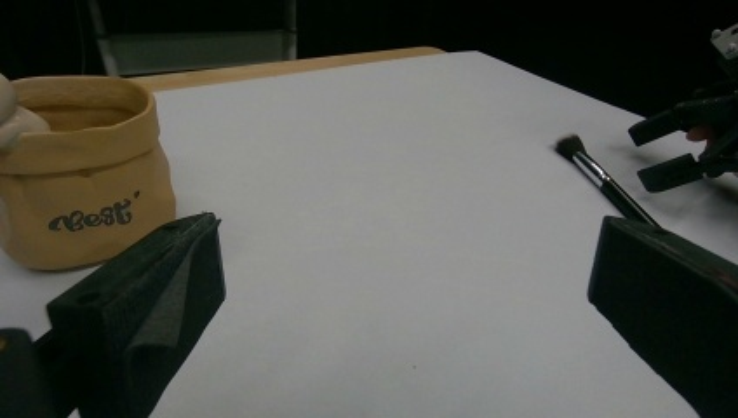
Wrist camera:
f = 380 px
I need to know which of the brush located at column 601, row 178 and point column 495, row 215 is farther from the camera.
The brush located at column 601, row 178 is farther.
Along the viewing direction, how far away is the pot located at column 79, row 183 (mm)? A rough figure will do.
It's about 170 millimetres away.
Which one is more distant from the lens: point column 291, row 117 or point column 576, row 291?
It's point column 291, row 117.
